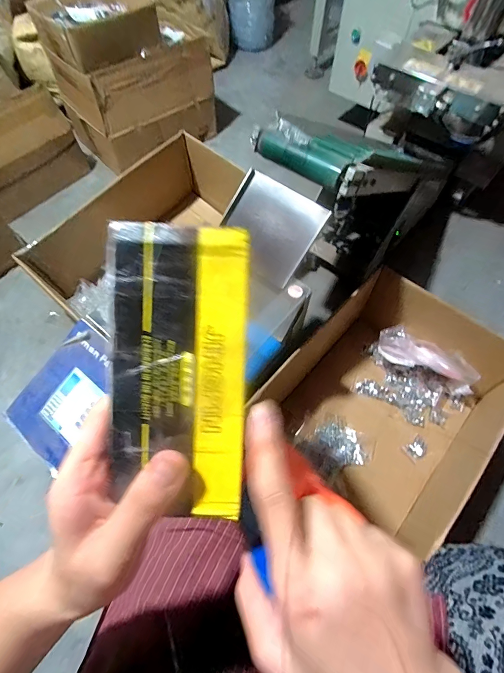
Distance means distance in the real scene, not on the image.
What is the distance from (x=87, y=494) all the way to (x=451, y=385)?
0.86 meters

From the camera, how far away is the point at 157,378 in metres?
0.19

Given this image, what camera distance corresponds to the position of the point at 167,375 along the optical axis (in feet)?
0.64

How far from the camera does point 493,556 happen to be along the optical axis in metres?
0.47

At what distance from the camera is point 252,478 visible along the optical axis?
0.19m

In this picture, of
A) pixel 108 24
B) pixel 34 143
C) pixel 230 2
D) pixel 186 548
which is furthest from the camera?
pixel 230 2

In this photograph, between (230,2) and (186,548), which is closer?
(186,548)

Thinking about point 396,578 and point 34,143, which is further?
point 34,143

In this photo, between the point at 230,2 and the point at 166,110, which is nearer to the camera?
the point at 166,110

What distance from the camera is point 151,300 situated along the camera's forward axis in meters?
0.19

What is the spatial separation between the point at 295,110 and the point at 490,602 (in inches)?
69.45

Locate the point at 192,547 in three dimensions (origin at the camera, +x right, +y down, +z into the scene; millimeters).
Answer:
(-71, 253, 416)

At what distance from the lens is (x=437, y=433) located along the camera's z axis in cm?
83.1

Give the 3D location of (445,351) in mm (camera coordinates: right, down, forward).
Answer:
(452, 36, 814)

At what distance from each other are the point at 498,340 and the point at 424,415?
238mm

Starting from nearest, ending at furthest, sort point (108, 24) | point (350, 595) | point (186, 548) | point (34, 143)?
point (350, 595) → point (186, 548) → point (108, 24) → point (34, 143)

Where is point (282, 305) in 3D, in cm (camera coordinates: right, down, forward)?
(5.1, -5.1, 57.3)

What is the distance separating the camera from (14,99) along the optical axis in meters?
1.02

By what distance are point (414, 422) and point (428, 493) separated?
0.523 ft

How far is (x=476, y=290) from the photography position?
1.04 m

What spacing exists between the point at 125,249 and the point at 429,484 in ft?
2.71

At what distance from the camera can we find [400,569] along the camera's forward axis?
18.2cm

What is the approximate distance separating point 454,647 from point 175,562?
333mm
